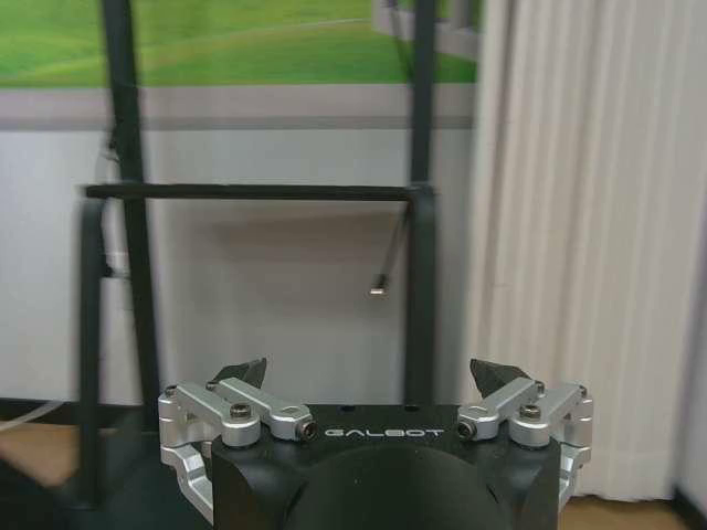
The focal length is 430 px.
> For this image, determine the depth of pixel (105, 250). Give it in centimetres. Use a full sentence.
Pixel (105, 250) sits 67.9 centimetres from the camera.
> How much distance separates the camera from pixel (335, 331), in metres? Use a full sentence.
The range from the camera to pixel (335, 331) is 0.941 metres.
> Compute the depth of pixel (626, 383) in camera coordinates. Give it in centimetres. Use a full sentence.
The camera sees pixel (626, 383) at a depth of 74.3 centimetres.
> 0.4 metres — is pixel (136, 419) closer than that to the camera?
no
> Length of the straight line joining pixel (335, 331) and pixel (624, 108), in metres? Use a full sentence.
The Euclidean distance from pixel (335, 331) to pixel (624, 108) measures 0.657 metres.
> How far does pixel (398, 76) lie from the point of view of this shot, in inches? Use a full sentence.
The z-distance from the camera to pixel (398, 76) is 32.5 inches.
